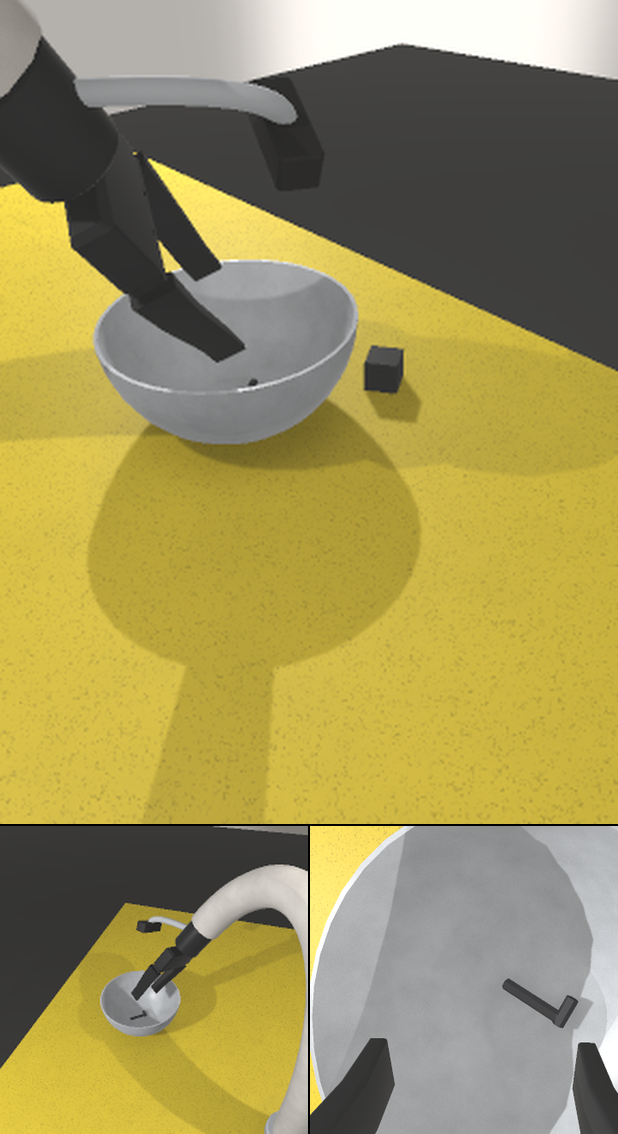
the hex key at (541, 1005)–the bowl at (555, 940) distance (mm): 39
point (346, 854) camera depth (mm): 308
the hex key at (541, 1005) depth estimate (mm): 223
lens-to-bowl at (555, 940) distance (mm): 221
